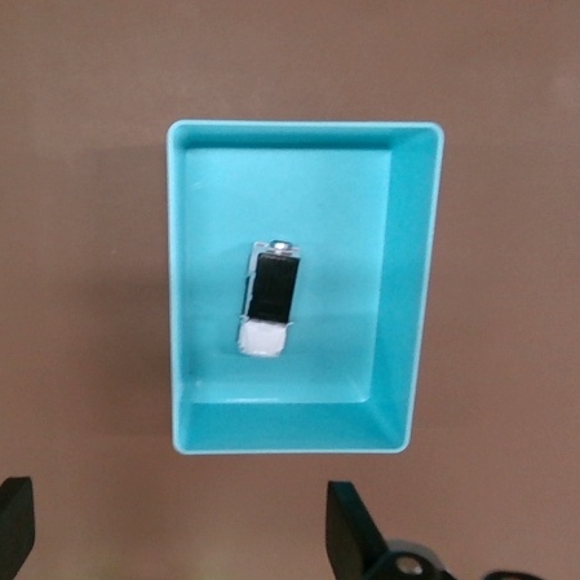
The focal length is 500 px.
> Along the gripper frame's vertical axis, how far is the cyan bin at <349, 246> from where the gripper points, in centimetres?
up: 8.7 centimetres
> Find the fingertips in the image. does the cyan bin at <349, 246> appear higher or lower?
higher
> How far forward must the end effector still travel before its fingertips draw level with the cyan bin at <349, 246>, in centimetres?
about 40.2 centimetres
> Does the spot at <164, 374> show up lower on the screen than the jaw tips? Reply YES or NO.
NO
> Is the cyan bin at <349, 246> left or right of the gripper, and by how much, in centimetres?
right: 16.1 centimetres
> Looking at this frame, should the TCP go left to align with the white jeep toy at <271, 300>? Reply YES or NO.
NO
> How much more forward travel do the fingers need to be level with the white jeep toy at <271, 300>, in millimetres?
about 361 millimetres
